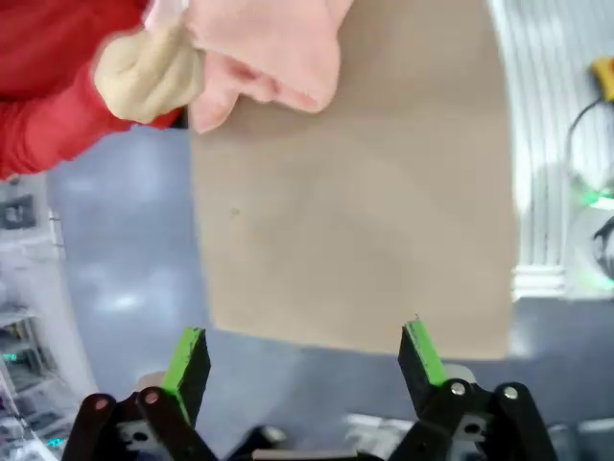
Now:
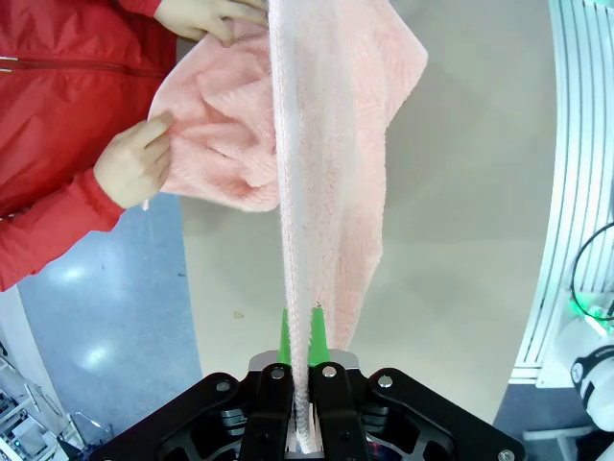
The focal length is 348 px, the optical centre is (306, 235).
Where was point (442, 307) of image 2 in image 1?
[418, 166]
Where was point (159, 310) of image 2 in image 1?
[198, 306]
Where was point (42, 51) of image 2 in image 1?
out of view
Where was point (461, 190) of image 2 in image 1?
[411, 54]
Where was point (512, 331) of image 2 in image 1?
[500, 187]
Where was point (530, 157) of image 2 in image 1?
[467, 18]
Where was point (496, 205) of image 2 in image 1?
[446, 60]
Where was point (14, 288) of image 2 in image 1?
[62, 300]
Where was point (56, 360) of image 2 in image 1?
[99, 370]
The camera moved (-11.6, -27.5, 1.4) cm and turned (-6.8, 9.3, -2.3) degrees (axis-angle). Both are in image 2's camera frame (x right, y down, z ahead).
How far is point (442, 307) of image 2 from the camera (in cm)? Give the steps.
In image 1: (418, 166)
Lens distortion: too large to triangulate
Depth ≈ 50.5 cm
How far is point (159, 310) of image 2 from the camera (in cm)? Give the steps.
In image 1: (198, 306)
Lens distortion: too large to triangulate
Depth ≈ 186.0 cm
